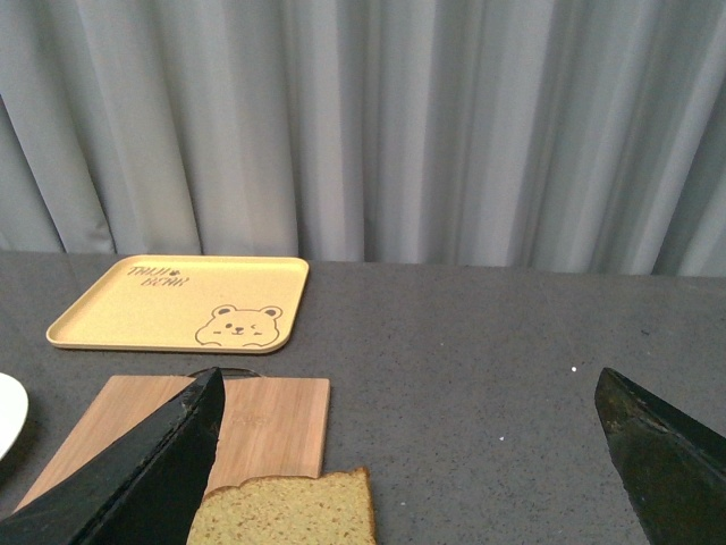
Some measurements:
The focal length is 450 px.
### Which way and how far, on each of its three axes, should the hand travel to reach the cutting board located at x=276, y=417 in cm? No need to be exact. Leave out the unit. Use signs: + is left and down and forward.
[9, 26, 23]

